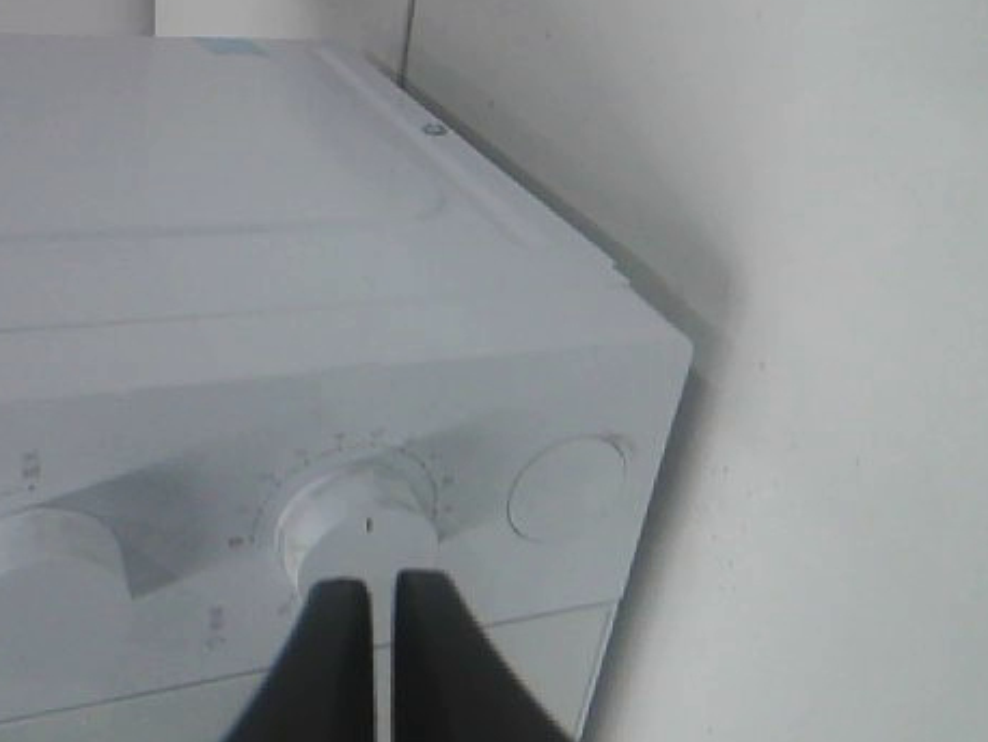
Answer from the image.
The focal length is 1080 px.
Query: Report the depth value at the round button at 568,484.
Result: 11.1 inches.
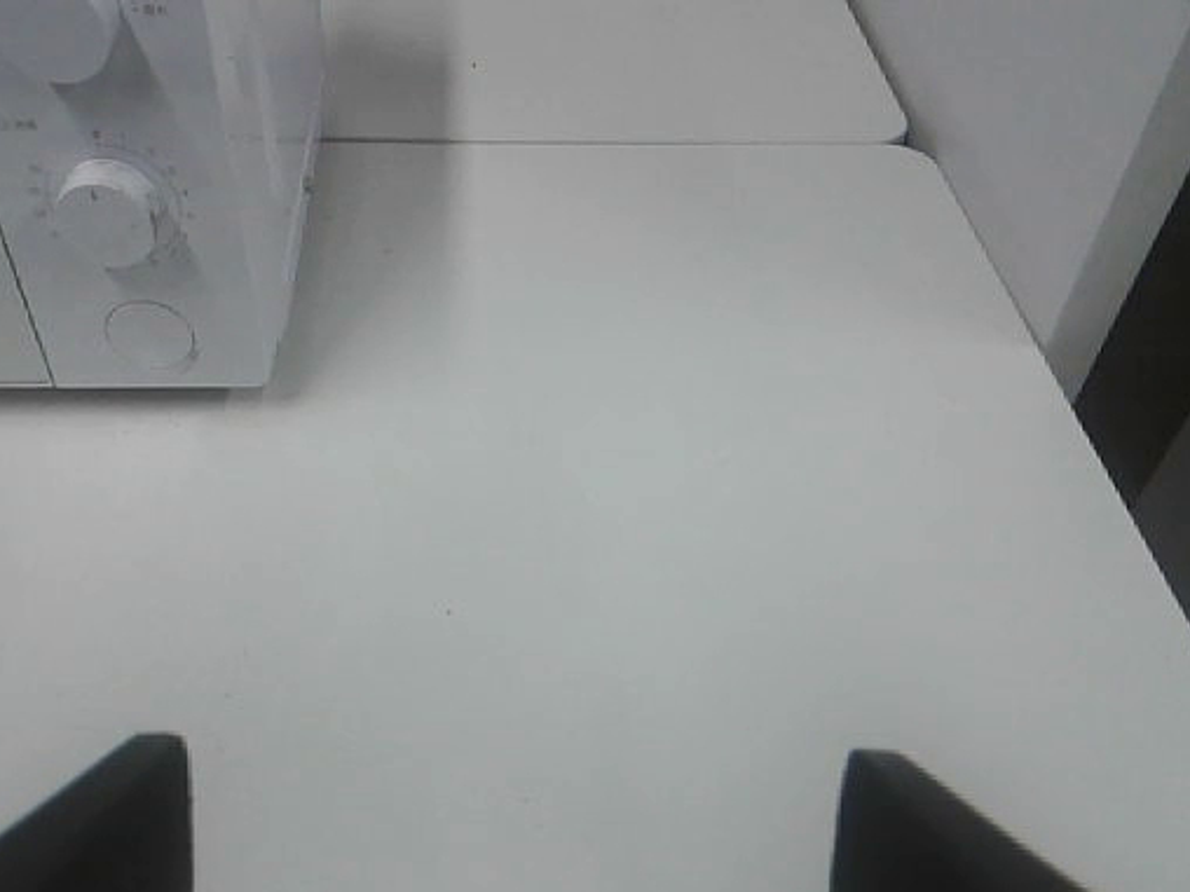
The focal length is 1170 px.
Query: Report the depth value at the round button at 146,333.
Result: 19.1 inches.
